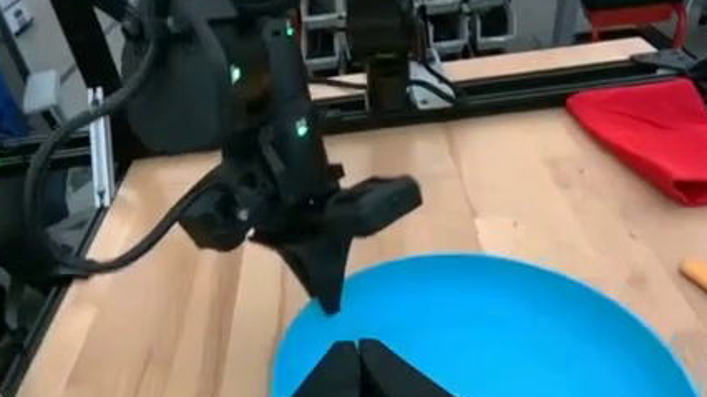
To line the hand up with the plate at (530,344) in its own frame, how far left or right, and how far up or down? right 6.0 in; down 5.2 in
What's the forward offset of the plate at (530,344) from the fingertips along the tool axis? 9.8 in
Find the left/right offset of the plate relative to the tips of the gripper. right 6.0 in
